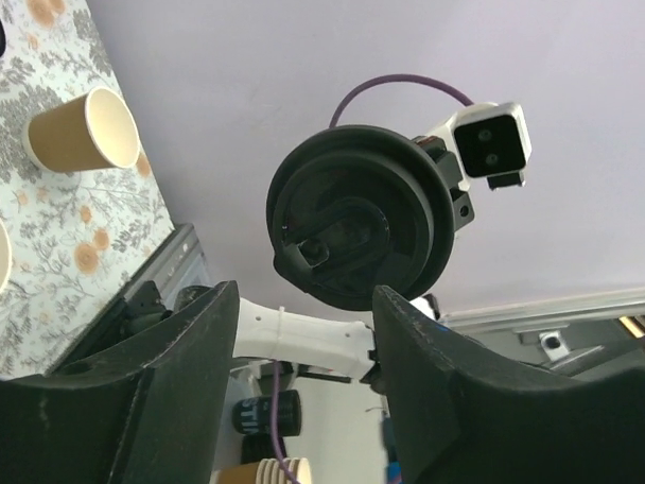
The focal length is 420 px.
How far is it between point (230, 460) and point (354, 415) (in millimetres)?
1432

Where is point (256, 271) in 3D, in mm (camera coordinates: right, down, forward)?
(-133, 58, 832)

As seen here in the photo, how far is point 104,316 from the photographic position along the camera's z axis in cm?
50.1

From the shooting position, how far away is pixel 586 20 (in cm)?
58.3

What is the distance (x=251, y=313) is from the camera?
50.9 cm

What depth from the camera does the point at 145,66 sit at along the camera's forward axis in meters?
0.651

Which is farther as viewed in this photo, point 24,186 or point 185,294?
point 185,294

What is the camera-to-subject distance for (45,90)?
46.9 centimetres

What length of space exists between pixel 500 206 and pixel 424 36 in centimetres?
31.0

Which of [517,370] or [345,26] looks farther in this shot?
[345,26]

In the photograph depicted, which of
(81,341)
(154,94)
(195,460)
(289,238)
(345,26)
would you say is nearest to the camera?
(195,460)

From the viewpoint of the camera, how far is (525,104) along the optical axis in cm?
64.6

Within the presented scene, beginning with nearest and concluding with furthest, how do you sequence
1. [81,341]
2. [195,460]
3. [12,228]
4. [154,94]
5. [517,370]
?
[517,370], [195,460], [12,228], [81,341], [154,94]

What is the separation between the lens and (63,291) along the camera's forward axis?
1.466 feet

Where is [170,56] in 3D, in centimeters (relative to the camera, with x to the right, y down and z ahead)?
(-24.0, -29.2, 64.4)

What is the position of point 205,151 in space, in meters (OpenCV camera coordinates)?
(-0.204, -0.157, 0.715)

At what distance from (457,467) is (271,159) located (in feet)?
2.240

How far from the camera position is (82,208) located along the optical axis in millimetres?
500

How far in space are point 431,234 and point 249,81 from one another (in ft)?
1.871

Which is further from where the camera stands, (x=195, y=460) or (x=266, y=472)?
(x=266, y=472)

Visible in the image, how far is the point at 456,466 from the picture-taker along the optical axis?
2.63 inches

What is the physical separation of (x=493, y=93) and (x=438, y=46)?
0.113 meters

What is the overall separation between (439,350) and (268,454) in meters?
0.851
